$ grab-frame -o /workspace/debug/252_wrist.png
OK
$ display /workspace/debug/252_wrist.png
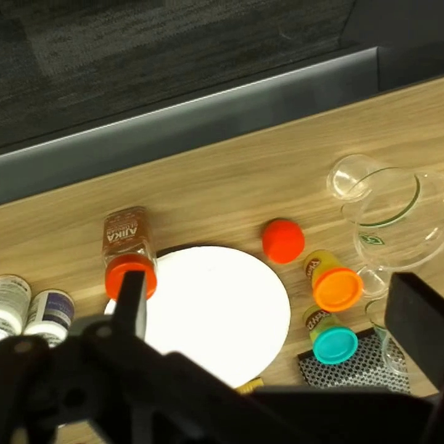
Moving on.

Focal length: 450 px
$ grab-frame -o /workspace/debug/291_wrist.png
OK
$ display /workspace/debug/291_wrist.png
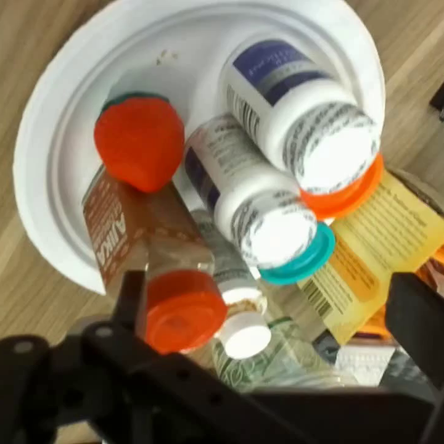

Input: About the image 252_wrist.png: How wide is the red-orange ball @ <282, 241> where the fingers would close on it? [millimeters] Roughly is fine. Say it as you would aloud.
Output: Forty-three millimetres.
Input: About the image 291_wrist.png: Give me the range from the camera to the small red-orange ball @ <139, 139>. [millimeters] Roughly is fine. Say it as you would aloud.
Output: Two hundred nine millimetres.
